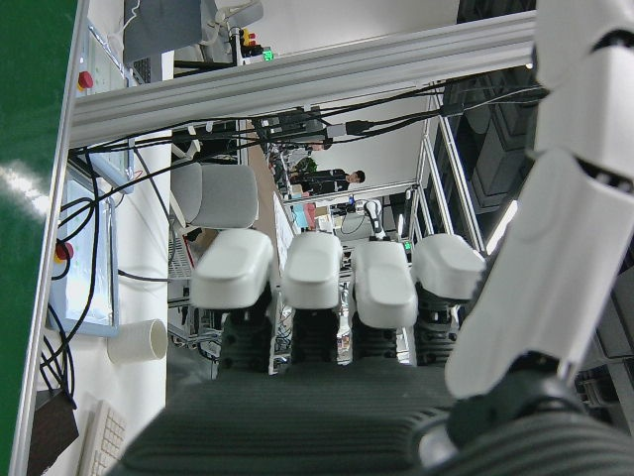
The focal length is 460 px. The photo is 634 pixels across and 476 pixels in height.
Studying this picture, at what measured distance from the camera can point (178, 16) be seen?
3.919 feet

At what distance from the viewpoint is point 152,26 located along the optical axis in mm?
1196

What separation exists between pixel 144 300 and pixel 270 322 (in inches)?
40.15

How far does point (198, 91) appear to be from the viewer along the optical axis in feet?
1.903

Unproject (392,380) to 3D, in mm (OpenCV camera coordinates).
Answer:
(21, 40, 133)

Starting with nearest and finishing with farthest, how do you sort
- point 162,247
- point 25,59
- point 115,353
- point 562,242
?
point 562,242, point 25,59, point 115,353, point 162,247

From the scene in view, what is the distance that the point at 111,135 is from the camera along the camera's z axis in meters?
0.590

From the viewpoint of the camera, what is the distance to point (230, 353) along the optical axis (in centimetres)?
17.4

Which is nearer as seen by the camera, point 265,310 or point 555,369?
point 555,369

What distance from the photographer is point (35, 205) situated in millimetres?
357

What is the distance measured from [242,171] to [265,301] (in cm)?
200.1

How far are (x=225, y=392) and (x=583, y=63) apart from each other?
11.1 cm

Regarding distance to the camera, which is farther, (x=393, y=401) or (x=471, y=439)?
(x=393, y=401)

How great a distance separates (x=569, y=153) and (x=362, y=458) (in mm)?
76

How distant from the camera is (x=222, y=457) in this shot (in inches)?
3.91

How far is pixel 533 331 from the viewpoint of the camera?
0.093 m

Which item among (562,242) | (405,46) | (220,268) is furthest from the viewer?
(405,46)

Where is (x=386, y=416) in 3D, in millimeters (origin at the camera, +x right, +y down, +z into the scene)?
(16, 42, 109)

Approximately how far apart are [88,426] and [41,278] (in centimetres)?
59.7

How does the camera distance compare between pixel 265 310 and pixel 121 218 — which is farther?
pixel 121 218

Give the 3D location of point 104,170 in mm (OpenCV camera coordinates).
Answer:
(-394, -131, 847)

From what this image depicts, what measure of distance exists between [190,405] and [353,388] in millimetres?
43

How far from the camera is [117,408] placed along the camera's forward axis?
928mm
